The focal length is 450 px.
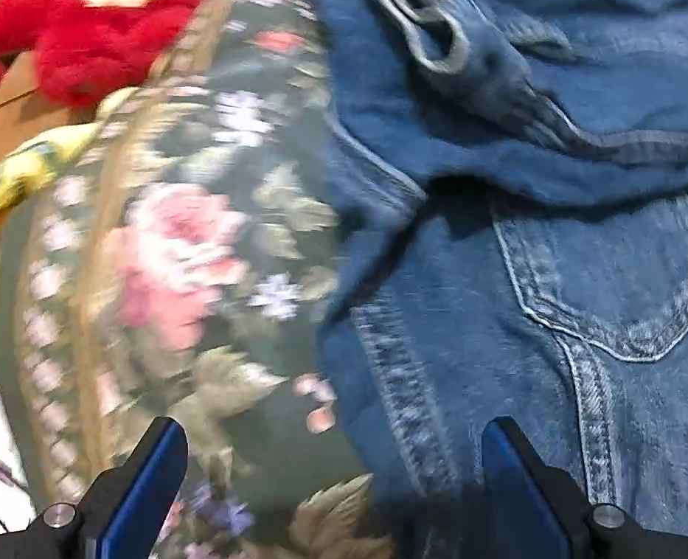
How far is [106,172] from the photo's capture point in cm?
15.8

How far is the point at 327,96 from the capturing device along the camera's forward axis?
6.96 inches

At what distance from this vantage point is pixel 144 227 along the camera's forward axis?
5.91 inches

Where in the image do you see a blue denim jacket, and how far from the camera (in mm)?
(665, 287), 153 mm

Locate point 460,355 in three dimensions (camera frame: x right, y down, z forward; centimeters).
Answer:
(3.8, 2.4, 14.2)

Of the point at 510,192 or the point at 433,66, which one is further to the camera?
the point at 510,192

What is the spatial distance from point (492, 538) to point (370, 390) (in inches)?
2.46

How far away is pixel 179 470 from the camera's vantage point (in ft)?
0.32

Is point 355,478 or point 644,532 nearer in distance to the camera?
point 644,532

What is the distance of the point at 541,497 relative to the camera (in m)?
0.07

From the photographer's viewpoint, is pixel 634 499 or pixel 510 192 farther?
pixel 510 192

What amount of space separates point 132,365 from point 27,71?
1.801ft

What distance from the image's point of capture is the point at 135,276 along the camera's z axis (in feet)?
0.48

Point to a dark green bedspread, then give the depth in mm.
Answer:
[200,273], 145 mm

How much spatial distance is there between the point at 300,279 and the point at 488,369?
68mm

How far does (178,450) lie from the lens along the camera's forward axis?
9.7 centimetres

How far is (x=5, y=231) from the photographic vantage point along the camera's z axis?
0.500 ft

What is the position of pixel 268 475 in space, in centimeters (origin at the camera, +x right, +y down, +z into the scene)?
(-2.5, 6.4, 13.8)

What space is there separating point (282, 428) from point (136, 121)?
139mm
